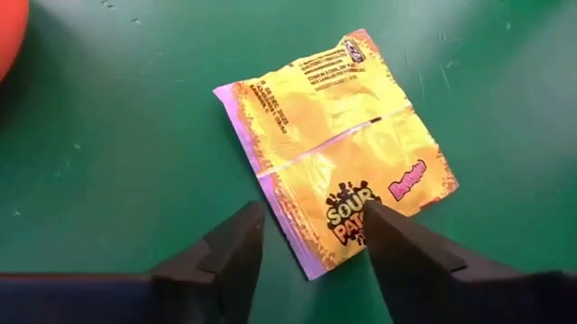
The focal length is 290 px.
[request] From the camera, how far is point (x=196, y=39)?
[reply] I'd say 5.1 inches.
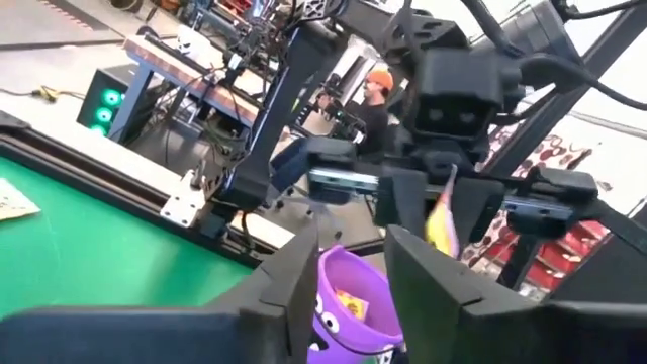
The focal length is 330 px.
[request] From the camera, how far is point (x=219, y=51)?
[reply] I'd say 69.9 inches.
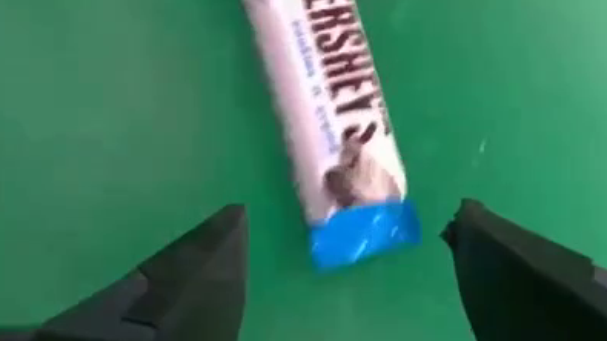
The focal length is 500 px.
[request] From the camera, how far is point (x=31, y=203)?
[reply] I'd say 5.2 inches.
